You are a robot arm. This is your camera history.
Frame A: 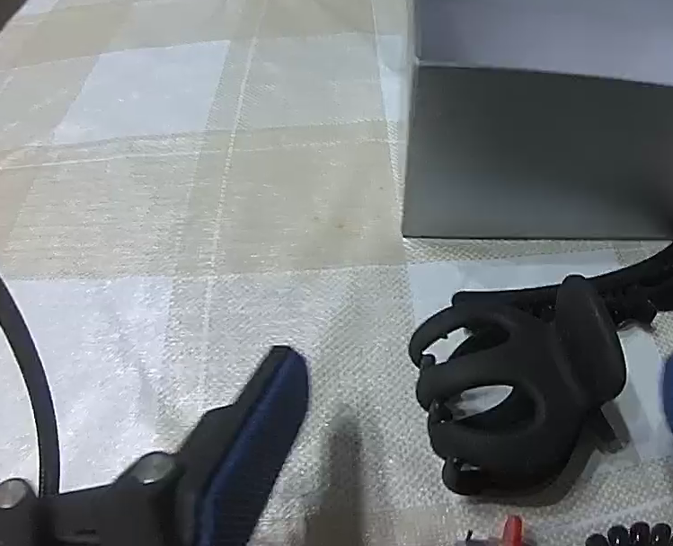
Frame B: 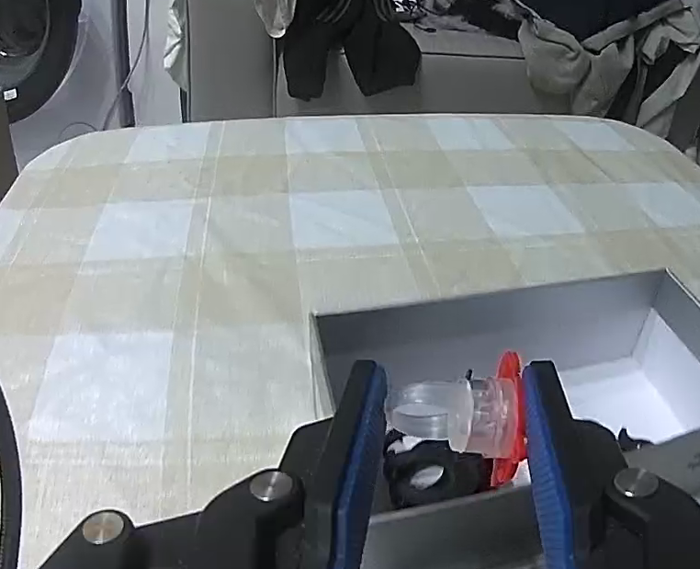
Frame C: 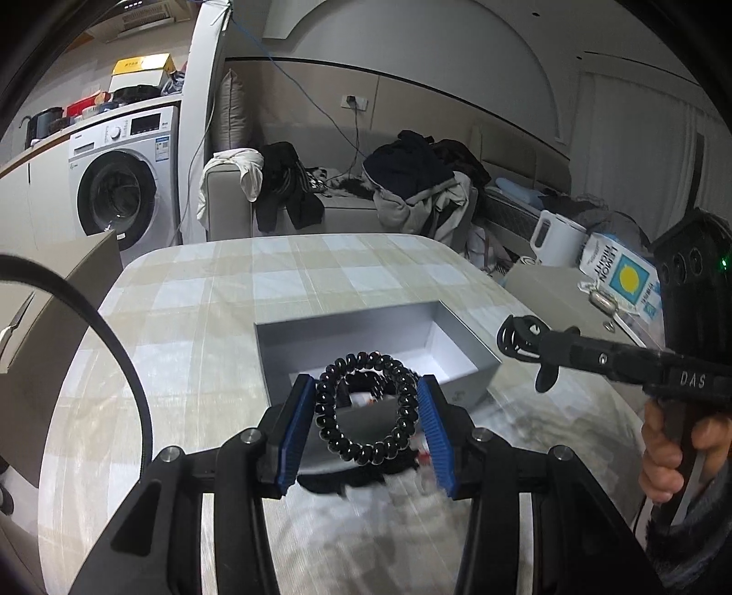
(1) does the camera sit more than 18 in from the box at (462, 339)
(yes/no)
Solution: No
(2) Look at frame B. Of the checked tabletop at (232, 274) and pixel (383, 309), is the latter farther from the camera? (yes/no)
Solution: No
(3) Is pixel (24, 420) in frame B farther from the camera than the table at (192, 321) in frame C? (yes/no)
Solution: No
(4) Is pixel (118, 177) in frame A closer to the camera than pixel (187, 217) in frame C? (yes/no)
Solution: Yes
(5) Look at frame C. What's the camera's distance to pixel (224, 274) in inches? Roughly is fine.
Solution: Roughly 15 in
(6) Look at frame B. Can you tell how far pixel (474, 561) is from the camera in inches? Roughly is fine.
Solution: Roughly 8 in
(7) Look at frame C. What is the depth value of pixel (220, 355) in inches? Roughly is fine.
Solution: Roughly 10 in
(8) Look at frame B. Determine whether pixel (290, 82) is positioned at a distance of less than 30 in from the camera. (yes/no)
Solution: No
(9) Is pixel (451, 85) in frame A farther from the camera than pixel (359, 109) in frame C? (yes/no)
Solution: No
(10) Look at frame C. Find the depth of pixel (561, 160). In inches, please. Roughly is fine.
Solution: Roughly 92 in
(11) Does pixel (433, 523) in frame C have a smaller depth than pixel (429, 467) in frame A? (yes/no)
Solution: No
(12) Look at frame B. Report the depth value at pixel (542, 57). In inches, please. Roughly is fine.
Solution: Roughly 45 in
